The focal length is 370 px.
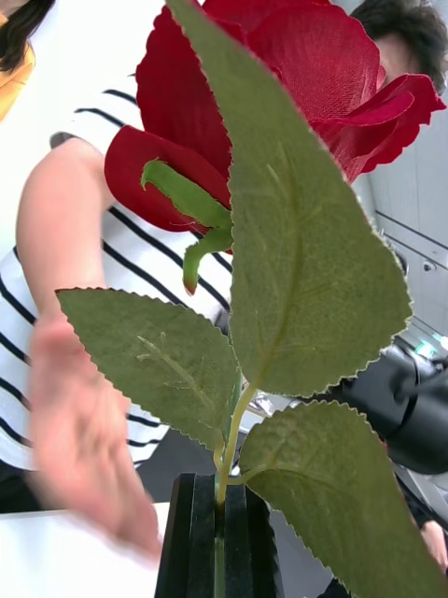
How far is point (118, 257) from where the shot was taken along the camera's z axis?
1.805 ft

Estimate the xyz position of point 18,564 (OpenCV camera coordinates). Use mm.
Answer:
(-263, 343, 468)

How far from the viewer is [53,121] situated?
4.846 feet

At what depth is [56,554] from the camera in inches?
20.47

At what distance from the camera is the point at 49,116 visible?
145.8 cm

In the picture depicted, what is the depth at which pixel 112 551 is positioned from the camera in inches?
23.54

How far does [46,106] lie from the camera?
1.43 m

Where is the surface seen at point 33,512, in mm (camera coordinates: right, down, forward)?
(-285, 322, 547)

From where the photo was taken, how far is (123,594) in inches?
21.80

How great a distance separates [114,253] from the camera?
54.9cm

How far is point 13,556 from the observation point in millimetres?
473
